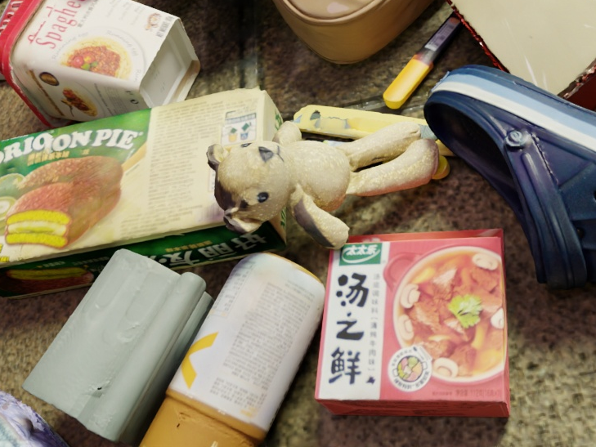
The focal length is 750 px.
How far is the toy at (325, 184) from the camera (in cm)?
50.0
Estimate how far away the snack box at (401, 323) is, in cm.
47.6
